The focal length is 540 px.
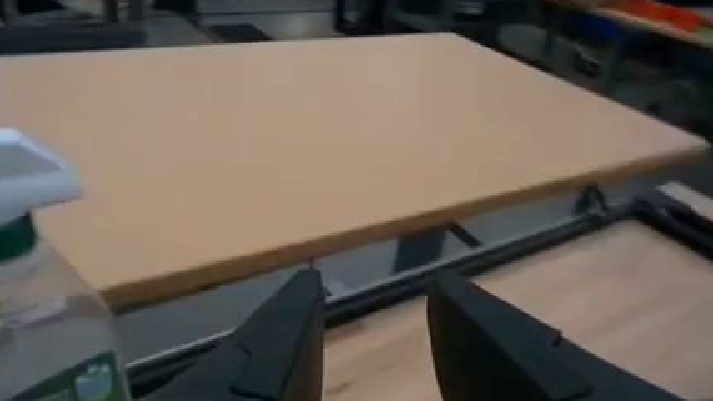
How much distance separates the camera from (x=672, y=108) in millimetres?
3057

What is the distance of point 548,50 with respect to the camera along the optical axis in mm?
3271

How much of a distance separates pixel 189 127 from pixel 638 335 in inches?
25.51

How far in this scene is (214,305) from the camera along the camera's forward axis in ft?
1.733

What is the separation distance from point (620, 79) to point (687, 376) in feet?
9.808

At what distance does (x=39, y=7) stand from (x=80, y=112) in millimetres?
2197

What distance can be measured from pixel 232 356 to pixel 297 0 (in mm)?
4125

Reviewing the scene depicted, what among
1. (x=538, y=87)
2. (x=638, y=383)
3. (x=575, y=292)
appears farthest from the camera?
(x=538, y=87)

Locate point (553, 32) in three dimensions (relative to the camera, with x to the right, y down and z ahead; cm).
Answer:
(117.0, -100.0, 324.3)

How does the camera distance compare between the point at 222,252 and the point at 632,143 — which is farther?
the point at 632,143

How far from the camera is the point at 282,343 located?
7.3 cm

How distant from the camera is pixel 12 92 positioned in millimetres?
837

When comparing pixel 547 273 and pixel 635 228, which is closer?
pixel 547 273

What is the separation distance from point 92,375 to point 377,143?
0.586 meters

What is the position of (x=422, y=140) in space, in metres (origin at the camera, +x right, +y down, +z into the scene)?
(0.103, -0.095, 0.861)

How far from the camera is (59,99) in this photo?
0.834m

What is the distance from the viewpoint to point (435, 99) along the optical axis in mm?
1035

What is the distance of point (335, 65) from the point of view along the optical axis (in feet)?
3.715

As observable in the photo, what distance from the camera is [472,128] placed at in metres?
0.927

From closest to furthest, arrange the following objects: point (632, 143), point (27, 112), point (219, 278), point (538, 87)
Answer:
point (219, 278), point (27, 112), point (632, 143), point (538, 87)

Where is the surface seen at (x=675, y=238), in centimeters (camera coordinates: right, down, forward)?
(45.1, 5.4, 77.7)

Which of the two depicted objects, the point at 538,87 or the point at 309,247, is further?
the point at 538,87

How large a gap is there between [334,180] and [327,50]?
1.949 ft
